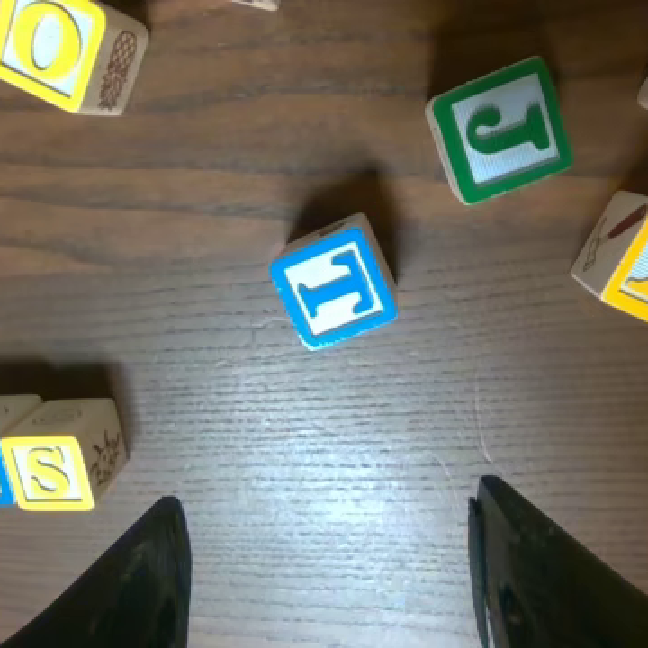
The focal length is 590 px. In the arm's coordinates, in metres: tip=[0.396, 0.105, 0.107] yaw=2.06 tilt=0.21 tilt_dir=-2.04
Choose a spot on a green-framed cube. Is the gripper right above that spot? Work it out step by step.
Green-framed cube: pixel (495, 117)
Where the gripper would land: (355, 337)
Gap right in the picture ~ 0.038 m
Gap up in the picture ~ 0.071 m
Picture right, in the arm's axes = (cos(yaw), sin(yaw)) = (cos(2.06), sin(2.06)) = (-0.470, 0.883)
Picture up, in the arm's axes = (-sin(yaw), cos(yaw)) = (-0.883, -0.470)
Move = gap right * picture right + gap up * picture up = 0.038 * (-0.470, 0.883) + 0.071 * (-0.883, -0.470) = (-0.081, 0.000) m
Target = tip + move = (0.396, 0.105) + (-0.081, 0.000) = (0.315, 0.105) m
Distance to move = sqrt((-0.081)**2 + 0.000**2) = 0.081 m
Lined up (within 0.02 m)? 0.081 >= 0.02, so no
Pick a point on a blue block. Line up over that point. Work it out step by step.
Blue block: pixel (328, 276)
Where the gripper would land: (355, 337)
Gap right in the picture ~ -0.007 m
Gap up in the picture ~ 0.027 m
Picture right, in the arm's axes = (cos(yaw), sin(yaw)) = (cos(2.06), sin(2.06)) = (-0.470, 0.883)
Picture up, in the arm's axes = (-sin(yaw), cos(yaw)) = (-0.883, -0.470)
Move = gap right * picture right + gap up * picture up = -0.007 * (-0.470, 0.883) + 0.027 * (-0.883, -0.470) = (-0.021, -0.019) m
Target = tip + move = (0.396, 0.105) + (-0.021, -0.019) = (0.375, 0.086) m
Distance to move = sqrt((-0.021)**2 + (-0.019)**2) = 0.028 m
Lined up before moving (within 0.02 m)? 0.028 >= 0.02, so no
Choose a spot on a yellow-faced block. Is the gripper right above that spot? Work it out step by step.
Yellow-faced block: pixel (44, 458)
Where the gripper would land: (355, 337)
Gap right in the picture ~ -0.106 m
Gap up in the picture ~ -0.039 m
Picture right, in the arm's axes = (cos(yaw), sin(yaw)) = (cos(2.06), sin(2.06)) = (-0.470, 0.883)
Picture up, in the arm's axes = (-sin(yaw), cos(yaw)) = (-0.883, -0.470)
Move = gap right * picture right + gap up * picture up = -0.106 * (-0.470, 0.883) + (-0.039) * (-0.883, -0.470) = (0.084, -0.075) m
Target = tip + move = (0.396, 0.105) + (0.084, -0.075) = (0.480, 0.030) m
Distance to move = sqrt(0.084**2 + (-0.075)**2) = 0.113 m
Lined up (within 0.02 m)? 0.113 >= 0.02, so no
